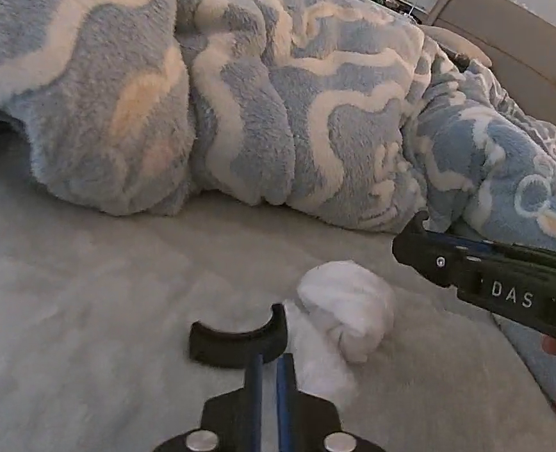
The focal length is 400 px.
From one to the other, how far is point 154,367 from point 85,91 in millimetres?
135

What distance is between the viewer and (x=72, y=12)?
0.498 feet

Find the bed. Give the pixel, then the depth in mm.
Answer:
(29, 303), 165 mm

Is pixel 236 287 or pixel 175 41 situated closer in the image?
pixel 175 41

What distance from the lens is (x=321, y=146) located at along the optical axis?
0.922 ft

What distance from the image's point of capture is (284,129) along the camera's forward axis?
26.5 centimetres

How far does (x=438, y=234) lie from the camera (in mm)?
222

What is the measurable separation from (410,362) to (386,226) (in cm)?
15.6

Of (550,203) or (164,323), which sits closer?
(164,323)

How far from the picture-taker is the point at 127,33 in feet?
0.570

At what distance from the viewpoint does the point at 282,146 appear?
26.5 cm

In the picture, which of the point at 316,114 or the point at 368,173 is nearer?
the point at 316,114

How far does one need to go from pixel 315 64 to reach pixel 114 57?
180 millimetres

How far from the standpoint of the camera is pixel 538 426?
0.235 metres

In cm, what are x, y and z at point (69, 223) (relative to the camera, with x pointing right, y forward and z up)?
(-12.9, 22.1, 0.4)

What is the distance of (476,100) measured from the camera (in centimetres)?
45.5

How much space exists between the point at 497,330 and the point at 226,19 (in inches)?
13.84

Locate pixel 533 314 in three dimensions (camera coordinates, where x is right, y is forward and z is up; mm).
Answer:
(95, 122, -30)
